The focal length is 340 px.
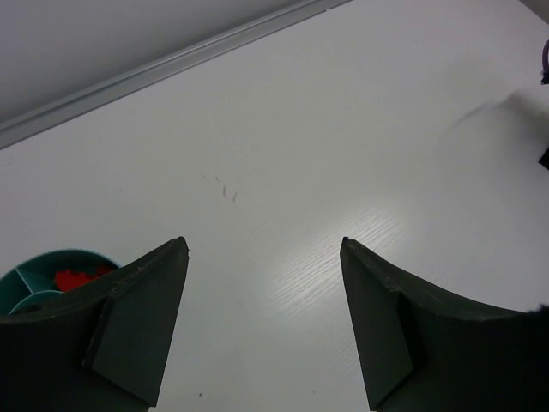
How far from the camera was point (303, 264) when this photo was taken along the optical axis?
17.32 inches

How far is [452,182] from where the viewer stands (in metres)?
0.512

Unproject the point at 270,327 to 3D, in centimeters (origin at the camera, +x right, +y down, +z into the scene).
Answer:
(-0.9, 14.7, 40.7)

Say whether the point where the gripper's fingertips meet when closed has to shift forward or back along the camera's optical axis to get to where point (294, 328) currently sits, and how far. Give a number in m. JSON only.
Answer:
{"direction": "forward", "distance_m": 0.260}

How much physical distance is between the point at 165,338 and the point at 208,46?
55.0cm

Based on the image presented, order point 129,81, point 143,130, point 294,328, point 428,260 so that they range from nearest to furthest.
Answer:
point 294,328, point 428,260, point 143,130, point 129,81

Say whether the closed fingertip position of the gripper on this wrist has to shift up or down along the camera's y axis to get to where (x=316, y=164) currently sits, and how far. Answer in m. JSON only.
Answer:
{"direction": "up", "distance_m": 0.081}

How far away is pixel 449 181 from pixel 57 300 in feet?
1.765

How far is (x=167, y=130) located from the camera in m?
0.495

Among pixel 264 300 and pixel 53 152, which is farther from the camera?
pixel 53 152

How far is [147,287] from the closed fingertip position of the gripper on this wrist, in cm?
5.6

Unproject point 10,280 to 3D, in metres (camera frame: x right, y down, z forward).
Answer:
(-0.255, 0.071, 0.318)

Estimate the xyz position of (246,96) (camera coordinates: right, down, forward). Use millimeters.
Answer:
(-49, -174, 533)

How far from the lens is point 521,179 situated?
0.527 meters

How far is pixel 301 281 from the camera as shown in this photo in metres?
0.432

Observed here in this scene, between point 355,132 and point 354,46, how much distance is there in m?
0.185

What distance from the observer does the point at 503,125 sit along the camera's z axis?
0.565 metres

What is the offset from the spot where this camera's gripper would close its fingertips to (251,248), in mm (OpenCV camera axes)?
(-27, 37, 292)

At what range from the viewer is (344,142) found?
0.518 metres

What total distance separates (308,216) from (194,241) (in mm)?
157

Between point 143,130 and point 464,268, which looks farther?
point 143,130

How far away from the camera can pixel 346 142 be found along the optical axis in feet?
1.705

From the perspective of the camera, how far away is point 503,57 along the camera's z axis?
0.628 metres

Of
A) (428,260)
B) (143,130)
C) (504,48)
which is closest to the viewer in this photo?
(428,260)

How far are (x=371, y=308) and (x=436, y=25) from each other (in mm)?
715

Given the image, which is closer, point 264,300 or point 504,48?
point 264,300

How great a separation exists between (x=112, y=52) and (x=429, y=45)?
54.7 cm
